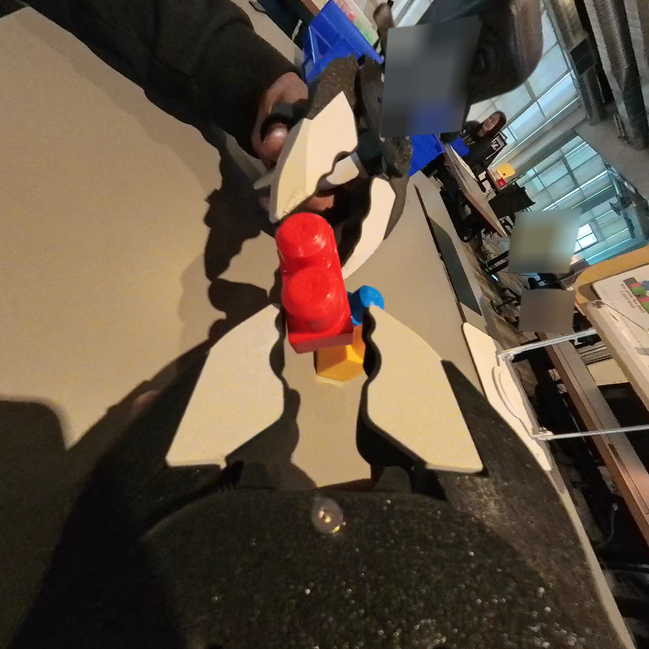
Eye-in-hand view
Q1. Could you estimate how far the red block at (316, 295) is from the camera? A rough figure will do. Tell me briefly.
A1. Looking through the camera, the red block at (316, 295) is about 0.11 m away.

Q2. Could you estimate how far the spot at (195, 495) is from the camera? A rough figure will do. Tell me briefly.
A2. Looking through the camera, the spot at (195, 495) is about 0.05 m away.

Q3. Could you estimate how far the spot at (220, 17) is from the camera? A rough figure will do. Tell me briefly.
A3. Looking through the camera, the spot at (220, 17) is about 0.21 m away.

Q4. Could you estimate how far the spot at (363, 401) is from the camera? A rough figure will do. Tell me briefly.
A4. Looking through the camera, the spot at (363, 401) is about 0.08 m away.

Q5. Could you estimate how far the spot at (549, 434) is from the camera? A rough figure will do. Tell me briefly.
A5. Looking through the camera, the spot at (549, 434) is about 0.41 m away.

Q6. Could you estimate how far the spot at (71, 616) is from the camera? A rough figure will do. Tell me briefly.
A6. Looking through the camera, the spot at (71, 616) is about 0.04 m away.

